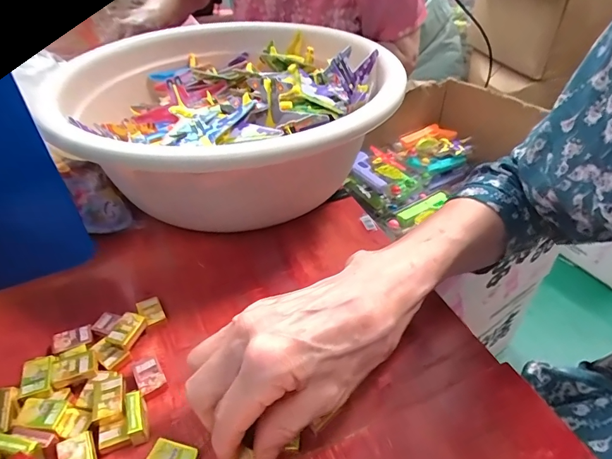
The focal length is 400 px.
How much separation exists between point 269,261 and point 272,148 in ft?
0.38

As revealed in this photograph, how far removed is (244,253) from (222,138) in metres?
0.10

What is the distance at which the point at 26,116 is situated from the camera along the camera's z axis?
249mm

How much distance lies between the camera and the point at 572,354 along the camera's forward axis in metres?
1.06

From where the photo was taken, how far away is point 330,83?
378 mm

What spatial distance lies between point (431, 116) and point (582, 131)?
724mm

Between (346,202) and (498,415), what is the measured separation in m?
0.23

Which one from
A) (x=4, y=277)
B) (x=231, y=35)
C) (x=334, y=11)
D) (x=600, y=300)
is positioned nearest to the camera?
(x=4, y=277)

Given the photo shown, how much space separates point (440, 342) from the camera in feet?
0.92

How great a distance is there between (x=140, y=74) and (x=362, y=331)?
1.336 ft

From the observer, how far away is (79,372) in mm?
248

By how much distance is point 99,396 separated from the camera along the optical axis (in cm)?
23.5

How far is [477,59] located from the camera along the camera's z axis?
82.31 inches

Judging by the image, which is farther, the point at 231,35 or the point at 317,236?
the point at 231,35

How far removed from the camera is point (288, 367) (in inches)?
7.06

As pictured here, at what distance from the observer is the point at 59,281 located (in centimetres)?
32.2

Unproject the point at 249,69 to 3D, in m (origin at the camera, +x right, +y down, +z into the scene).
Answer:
(-0.054, -0.151, 0.375)

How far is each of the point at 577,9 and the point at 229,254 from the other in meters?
1.90

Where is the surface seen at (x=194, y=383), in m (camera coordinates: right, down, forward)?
(-0.057, 0.078, 0.201)

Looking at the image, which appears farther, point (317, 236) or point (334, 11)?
point (334, 11)

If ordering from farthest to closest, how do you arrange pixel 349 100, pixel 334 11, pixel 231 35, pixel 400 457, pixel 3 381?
1. pixel 334 11
2. pixel 231 35
3. pixel 349 100
4. pixel 3 381
5. pixel 400 457

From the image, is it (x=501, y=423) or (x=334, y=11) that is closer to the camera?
(x=501, y=423)

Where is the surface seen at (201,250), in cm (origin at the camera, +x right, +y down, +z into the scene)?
(-9.2, 1.9, 34.8)
